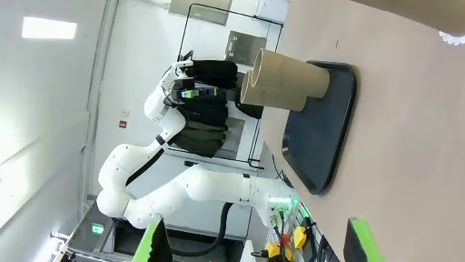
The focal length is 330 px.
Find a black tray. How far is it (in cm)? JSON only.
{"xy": [314, 136], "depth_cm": 72.3}
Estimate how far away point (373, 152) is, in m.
0.480
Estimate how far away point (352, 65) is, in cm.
59.9
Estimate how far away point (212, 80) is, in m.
4.188
